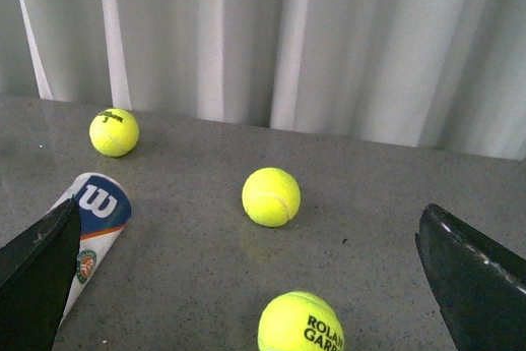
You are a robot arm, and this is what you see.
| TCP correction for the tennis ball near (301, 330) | 60 mm right, then 214 mm down |
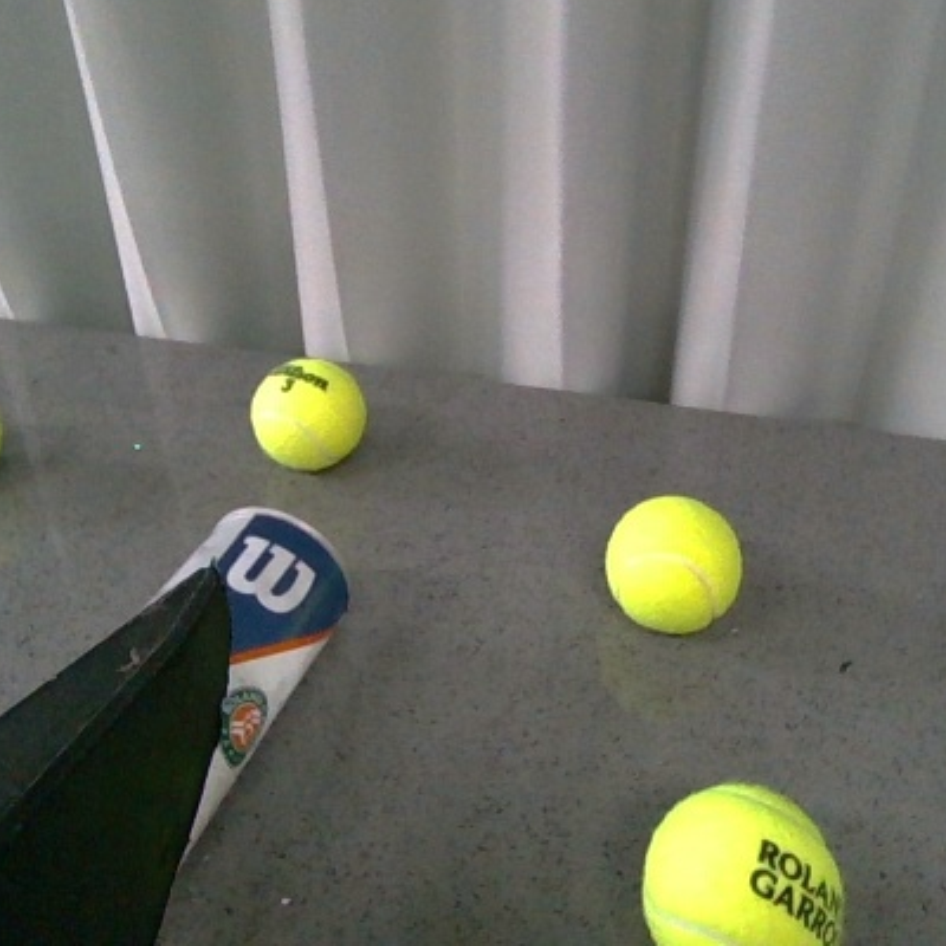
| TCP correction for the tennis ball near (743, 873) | 60 mm right, then 214 mm down |
